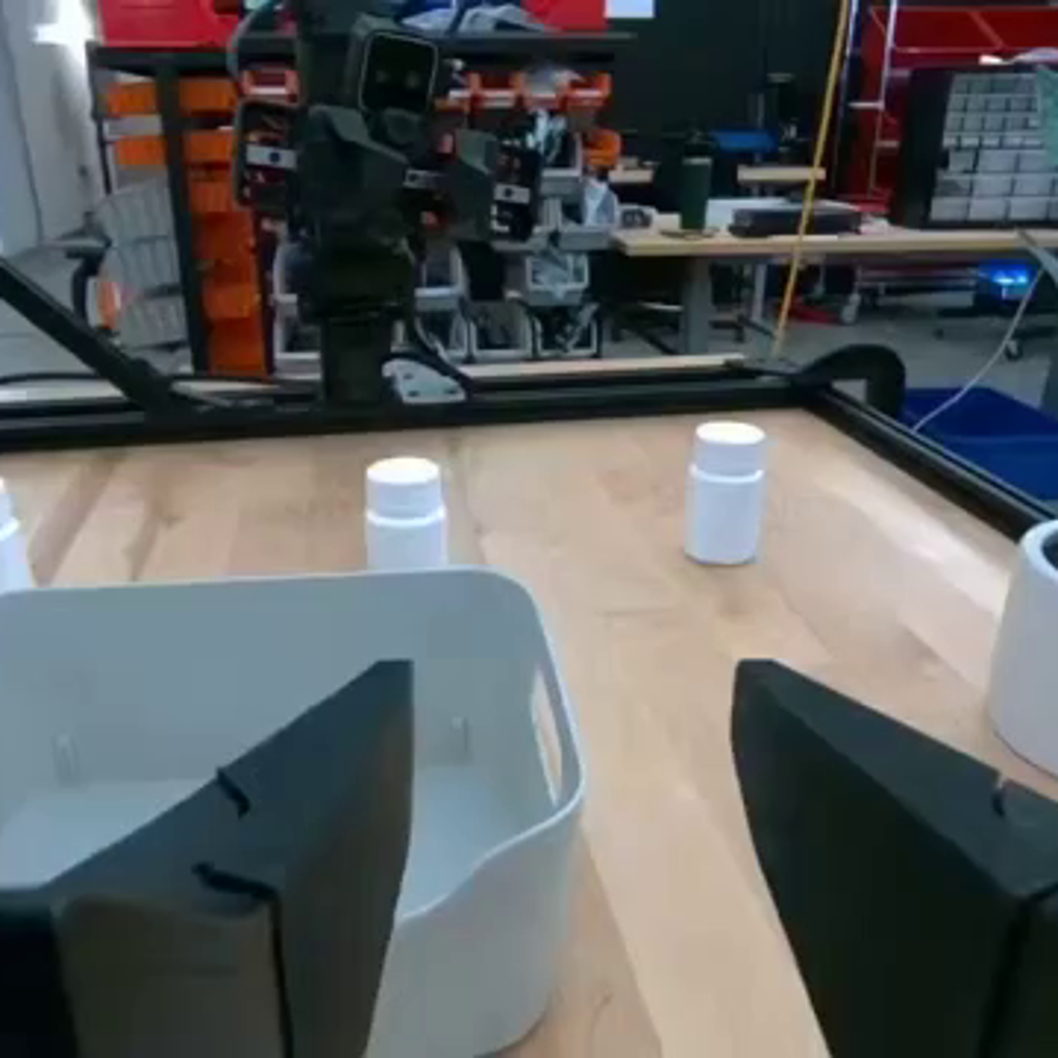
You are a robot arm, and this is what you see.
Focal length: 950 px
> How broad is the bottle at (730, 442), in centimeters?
Approximately 4.0 centimeters.
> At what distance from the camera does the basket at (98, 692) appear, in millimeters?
Looks like 331 millimeters.
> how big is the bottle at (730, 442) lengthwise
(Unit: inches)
3.0 inches.
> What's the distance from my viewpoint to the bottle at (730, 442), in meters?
The camera is 0.495 meters from the bottle at (730, 442).
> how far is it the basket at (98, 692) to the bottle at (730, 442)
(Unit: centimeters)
I'd say 32.8 centimeters.
